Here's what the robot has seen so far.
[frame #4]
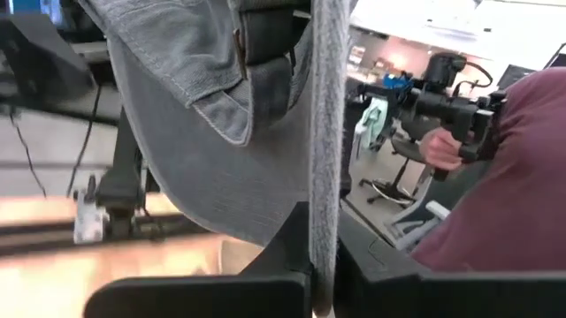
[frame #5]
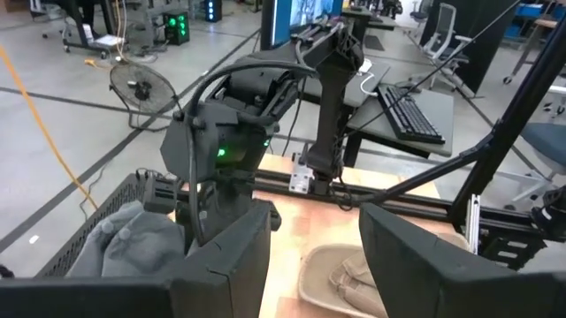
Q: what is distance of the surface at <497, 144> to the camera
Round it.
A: 62 cm
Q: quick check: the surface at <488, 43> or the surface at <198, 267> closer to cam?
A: the surface at <198, 267>
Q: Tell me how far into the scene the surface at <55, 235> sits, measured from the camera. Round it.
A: 161 cm
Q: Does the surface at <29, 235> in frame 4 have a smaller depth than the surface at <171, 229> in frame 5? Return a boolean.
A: false
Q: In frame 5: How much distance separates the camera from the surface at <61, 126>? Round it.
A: 252 cm
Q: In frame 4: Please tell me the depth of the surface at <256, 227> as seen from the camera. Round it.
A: 16 cm
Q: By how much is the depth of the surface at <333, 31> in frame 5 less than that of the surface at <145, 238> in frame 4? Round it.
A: 22 cm
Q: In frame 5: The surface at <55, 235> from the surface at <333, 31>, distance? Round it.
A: 191 cm
